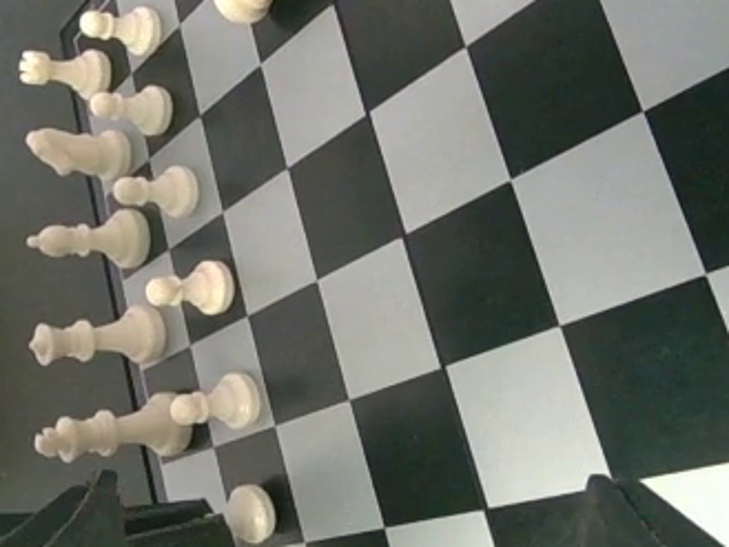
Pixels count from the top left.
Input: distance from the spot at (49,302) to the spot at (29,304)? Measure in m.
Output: 0.022 meters
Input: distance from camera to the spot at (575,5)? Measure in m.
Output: 0.168 meters
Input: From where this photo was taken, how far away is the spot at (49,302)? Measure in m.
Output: 0.371 meters
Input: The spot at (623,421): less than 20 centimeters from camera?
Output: yes
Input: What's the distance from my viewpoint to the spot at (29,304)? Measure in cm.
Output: 38.7 centimeters
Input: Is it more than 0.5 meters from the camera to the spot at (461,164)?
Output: no
